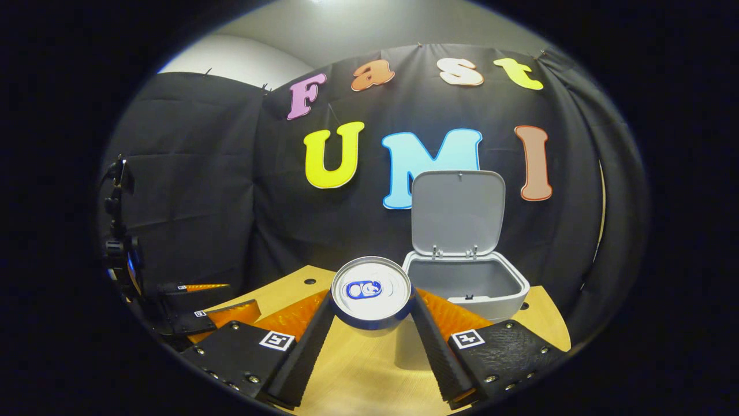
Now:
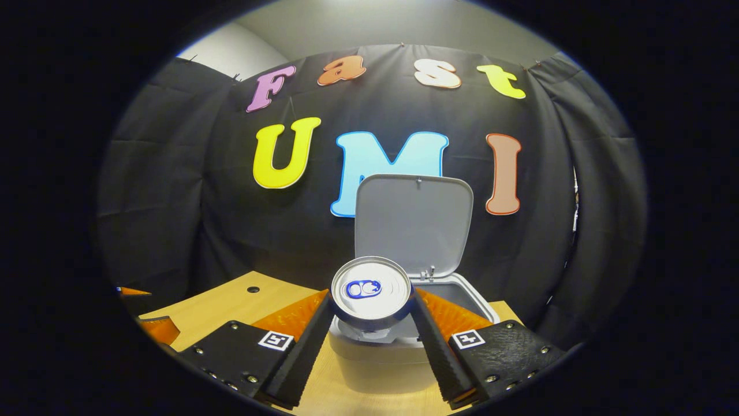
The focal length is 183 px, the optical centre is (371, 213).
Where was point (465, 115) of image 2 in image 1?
[492, 110]
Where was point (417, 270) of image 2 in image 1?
[462, 249]
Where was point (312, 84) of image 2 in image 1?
[347, 90]
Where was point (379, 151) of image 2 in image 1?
[422, 149]
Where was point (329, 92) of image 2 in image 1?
[366, 97]
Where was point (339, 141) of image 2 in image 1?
[384, 142]
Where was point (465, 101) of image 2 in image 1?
[490, 97]
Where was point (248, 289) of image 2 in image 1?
[305, 281]
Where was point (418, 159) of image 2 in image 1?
[457, 154]
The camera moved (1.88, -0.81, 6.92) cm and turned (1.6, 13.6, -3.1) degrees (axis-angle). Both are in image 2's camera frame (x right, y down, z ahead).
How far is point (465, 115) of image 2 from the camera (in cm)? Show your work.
Same point in image 1: (492, 110)
Lens distortion: too large to triangulate
Depth: about 45.6 cm
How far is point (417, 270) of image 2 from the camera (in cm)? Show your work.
Same point in image 1: (462, 249)
Lens distortion: too large to triangulate
Depth: about 29.7 cm
